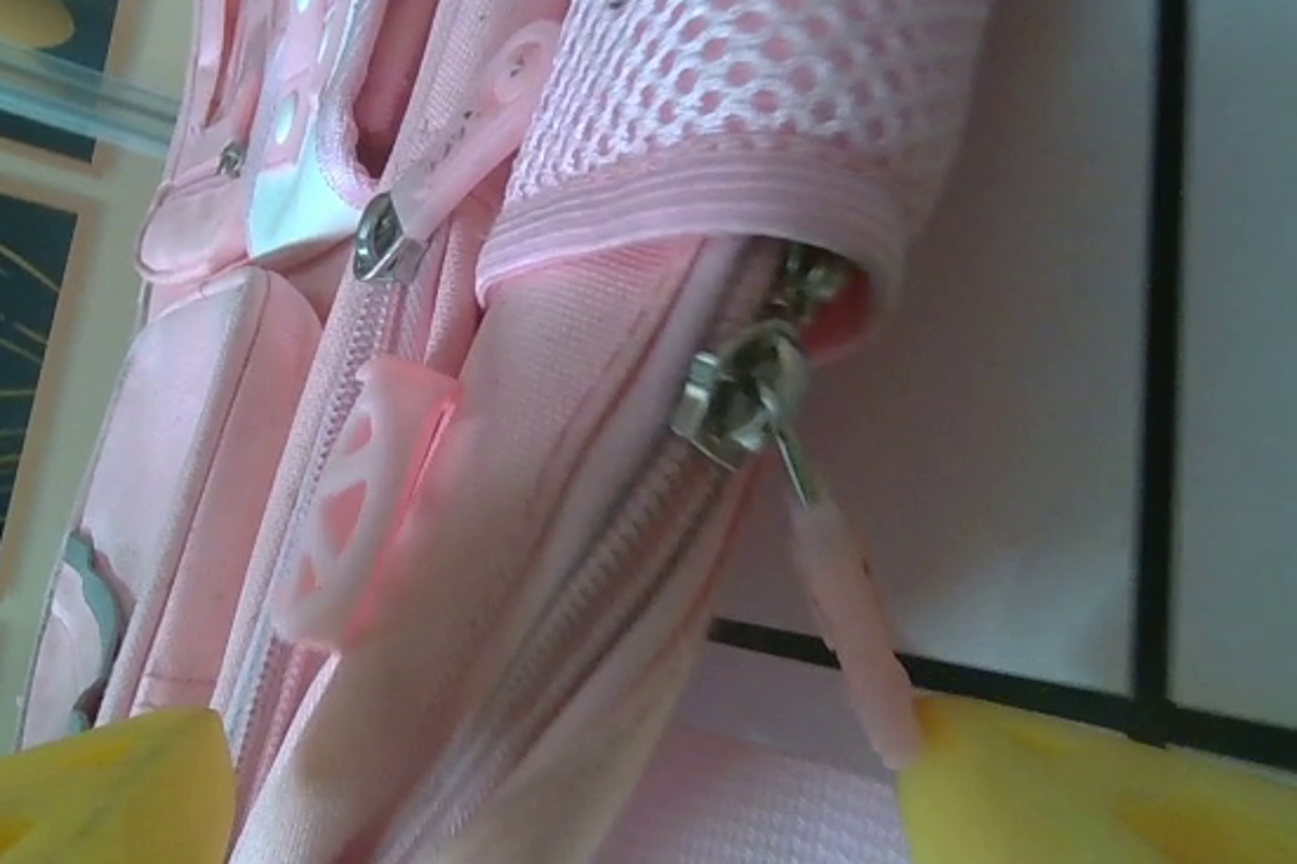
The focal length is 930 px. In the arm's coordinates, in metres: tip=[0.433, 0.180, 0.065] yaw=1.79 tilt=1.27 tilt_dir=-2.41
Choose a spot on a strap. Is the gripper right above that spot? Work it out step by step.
Strap: at (745, 851)
Going straight down, the gripper lands at: (563, 751)
Offset right in the picture ≈ -0.031 m, after correcting for the viewing angle (in raw pixels, the point is right of the landing spot)
Offset up in the picture ≈ -0.005 m
Picture right, in the arm's axes = (cos(yaw), sin(yaw)) = (cos(1.79), sin(1.79)) = (-0.217, 0.976)
Picture up, in the arm's axes = (-sin(yaw), cos(yaw)) = (-0.976, -0.217)
Move = offset right × picture right + offset up × picture up = -0.031 × (-0.217, 0.976) + (-0.005) × (-0.976, -0.217) = (0.012, -0.029) m
Goal = tip + move = (0.433, 0.180) + (0.012, -0.029) = (0.445, 0.151) m
Distance to move = √(0.012² + (-0.029)²) = 0.031 m
Lined up (within 0.02 m)? 0.031 ≥ 0.02, so no
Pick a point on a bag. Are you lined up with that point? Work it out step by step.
Bag: at (719, 34)
Going straight down, the gripper lands at: (563, 751)
Offset right in the picture ≈ 0.043 m
Offset up in the picture ≈ 0.055 m
Picture right, in the arm's axes = (cos(yaw), sin(yaw)) = (cos(1.79), sin(1.79)) = (-0.217, 0.976)
Picture up, in the arm's axes = (-sin(yaw), cos(yaw)) = (-0.976, -0.217)
Move = offset right × picture right + offset up × picture up = 0.043 × (-0.217, 0.976) + 0.055 × (-0.976, -0.217) = (-0.063, 0.030) m
Goal = tip + move = (0.433, 0.180) + (-0.063, 0.030) = (0.370, 0.210) m
Distance to move = √((-0.063)² + 0.030²) = 0.070 m
Lined up (within 0.02 m)? 0.070 ≥ 0.02, so no
